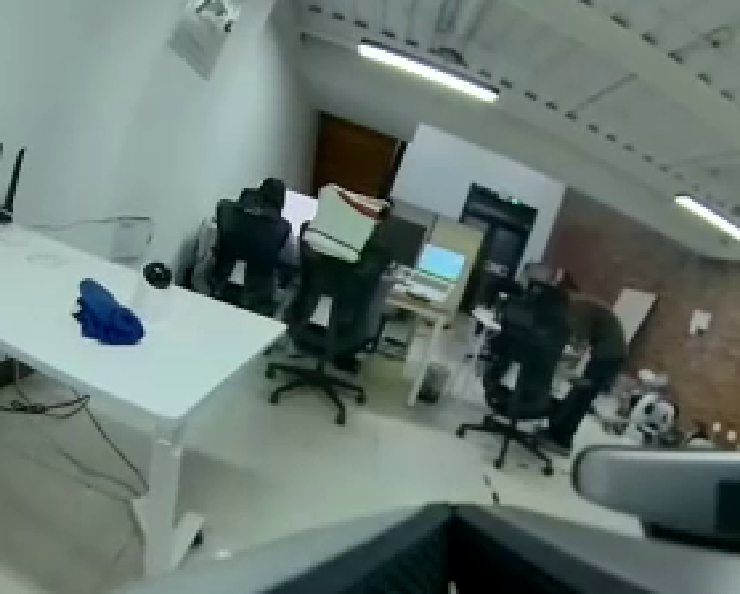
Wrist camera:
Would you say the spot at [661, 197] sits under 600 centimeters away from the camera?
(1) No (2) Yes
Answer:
2
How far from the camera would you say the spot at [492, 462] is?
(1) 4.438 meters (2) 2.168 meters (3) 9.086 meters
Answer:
2
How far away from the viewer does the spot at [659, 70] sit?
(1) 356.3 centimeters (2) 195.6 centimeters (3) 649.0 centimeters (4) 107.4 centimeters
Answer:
2
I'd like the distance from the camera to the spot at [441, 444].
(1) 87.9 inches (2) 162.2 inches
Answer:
1
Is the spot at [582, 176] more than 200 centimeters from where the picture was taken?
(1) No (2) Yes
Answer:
2
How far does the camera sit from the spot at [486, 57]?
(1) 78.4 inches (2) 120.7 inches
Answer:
2
